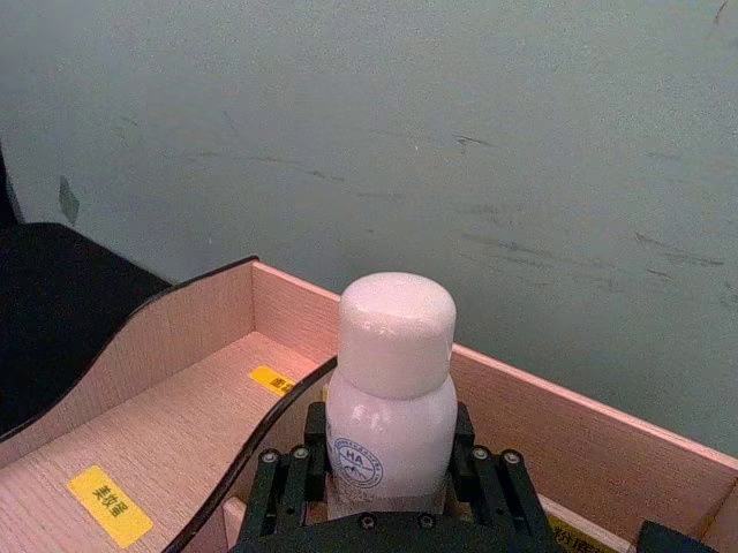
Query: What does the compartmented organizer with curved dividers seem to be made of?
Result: Wood or wood-effect board
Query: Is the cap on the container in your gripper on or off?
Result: The cap is on.
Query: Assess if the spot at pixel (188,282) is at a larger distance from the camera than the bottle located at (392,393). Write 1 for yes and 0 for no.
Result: 1
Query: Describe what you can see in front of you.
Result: A white bottle with a rounded cap and a small blue round logo is between the black jaws of your gripper. Behind it is a pinkish wooden organizer with dividers and yellow labels, set against a scuffed grey-green wall. Something black is at the left edge.
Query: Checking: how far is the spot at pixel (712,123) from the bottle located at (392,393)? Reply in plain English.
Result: Measured point to point, the spot at pixel (712,123) and the bottle located at (392,393) are 19.8 cm apart.
